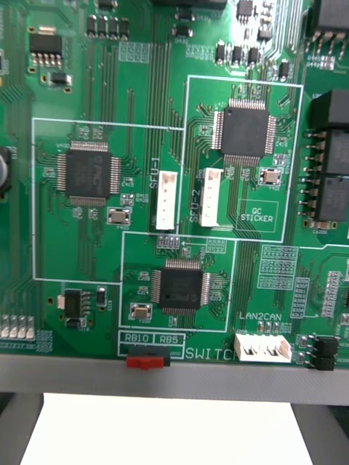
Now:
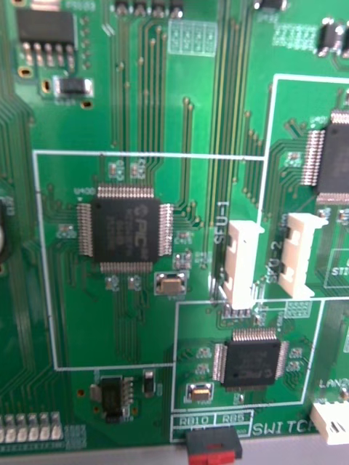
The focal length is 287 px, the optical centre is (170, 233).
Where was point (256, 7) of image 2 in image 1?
[173, 34]
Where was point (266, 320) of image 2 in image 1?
[191, 252]
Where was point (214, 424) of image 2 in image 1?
[153, 343]
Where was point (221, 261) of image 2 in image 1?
[155, 201]
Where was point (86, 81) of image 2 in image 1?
[68, 76]
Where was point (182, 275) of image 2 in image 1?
[127, 210]
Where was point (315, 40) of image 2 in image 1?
[213, 54]
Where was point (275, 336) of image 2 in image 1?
[198, 267]
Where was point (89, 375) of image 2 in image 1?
[57, 286]
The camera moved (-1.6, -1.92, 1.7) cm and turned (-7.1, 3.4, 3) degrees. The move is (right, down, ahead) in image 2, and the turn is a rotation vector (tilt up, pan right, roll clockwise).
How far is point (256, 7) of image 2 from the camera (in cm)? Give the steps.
In image 1: (173, 34)
Lens distortion: too large to triangulate
Estimated depth ≈ 3.6 cm
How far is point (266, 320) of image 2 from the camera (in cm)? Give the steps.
In image 1: (191, 252)
Lens distortion: small
Without the rotation = (191, 252) rotated by (7.1, -3.4, -3) degrees = (174, 216)
Shift in y = 216 − 320 = -104 px
Pixels from centre = 216 − 233 = -17 px
Depth = (focal length × move down − pixels from centre × move ahead) ÷ shift = (287 × (-1.92) − (-17) × 1.7) ÷ (-104) = (-551.04 − (-28.9)) ÷ (-104) = -522.14 ÷ (-104) = 5.0 cm
